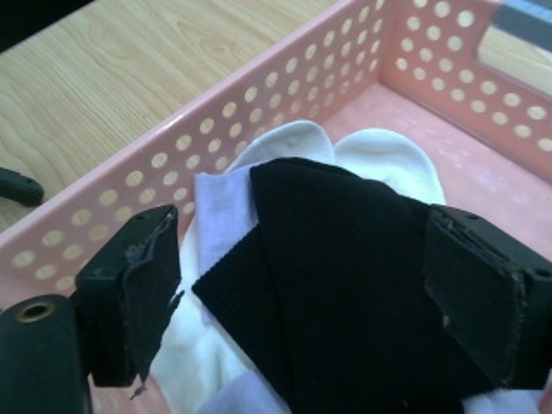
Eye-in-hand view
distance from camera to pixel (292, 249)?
About 20.6 centimeters
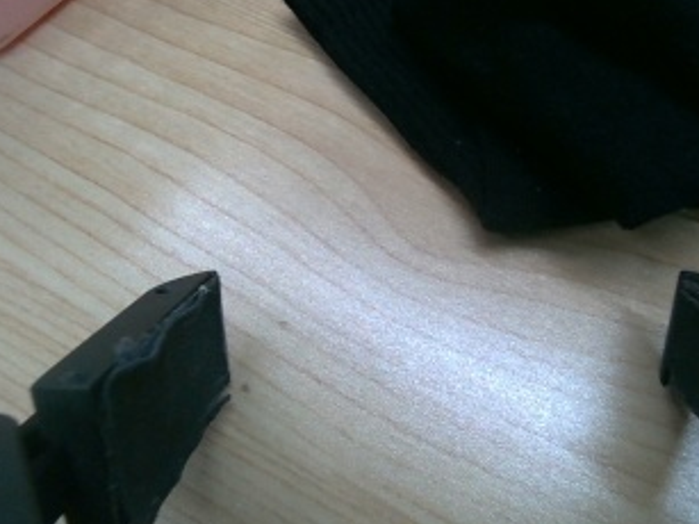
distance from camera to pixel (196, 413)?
About 8.0 centimeters
